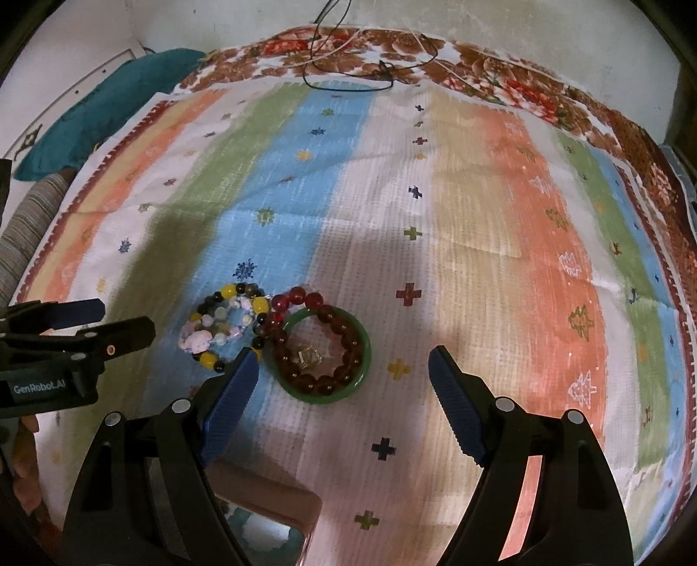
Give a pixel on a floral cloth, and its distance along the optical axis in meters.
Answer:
(523, 90), 0.420 meters

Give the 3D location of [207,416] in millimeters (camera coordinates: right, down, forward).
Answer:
(-44, 42, 69)

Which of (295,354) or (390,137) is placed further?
(390,137)

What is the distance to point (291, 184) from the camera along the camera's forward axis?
0.272 meters

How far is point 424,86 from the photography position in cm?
40.8

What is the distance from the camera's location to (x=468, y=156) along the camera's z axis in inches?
11.86

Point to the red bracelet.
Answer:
(348, 344)

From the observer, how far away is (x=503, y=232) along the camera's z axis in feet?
0.775

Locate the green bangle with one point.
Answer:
[364, 362]

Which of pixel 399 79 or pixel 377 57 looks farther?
pixel 377 57

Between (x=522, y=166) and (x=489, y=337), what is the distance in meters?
0.279

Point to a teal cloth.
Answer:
(109, 105)

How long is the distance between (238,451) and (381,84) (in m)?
0.609

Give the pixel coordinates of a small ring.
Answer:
(307, 356)

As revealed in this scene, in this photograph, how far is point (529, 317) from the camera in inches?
7.63

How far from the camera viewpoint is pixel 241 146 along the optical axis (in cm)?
32.2

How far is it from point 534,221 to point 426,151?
0.518 feet

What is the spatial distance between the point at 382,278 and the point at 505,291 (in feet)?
0.361

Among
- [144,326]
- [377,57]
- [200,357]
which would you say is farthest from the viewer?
[377,57]

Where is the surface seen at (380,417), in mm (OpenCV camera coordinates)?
(22, 89, 163)

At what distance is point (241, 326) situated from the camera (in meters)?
0.201

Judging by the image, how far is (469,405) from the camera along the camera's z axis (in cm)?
7.7
